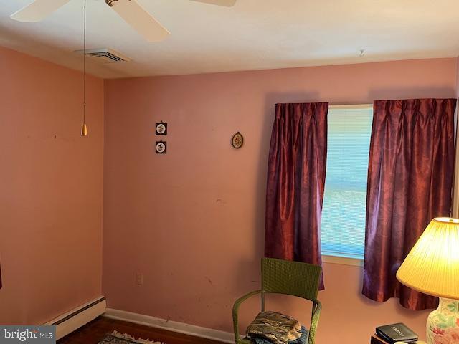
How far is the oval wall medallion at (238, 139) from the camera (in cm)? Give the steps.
Endpoints: (237, 131), (237, 149)
True span ≈ 16.1 cm
Span in pixels = 149 - 131 = 18 px
Focal length ≈ 330 px
Depth = focal length × true span / span in pixels = 330 × 16.1 / 18 = 295.2 cm
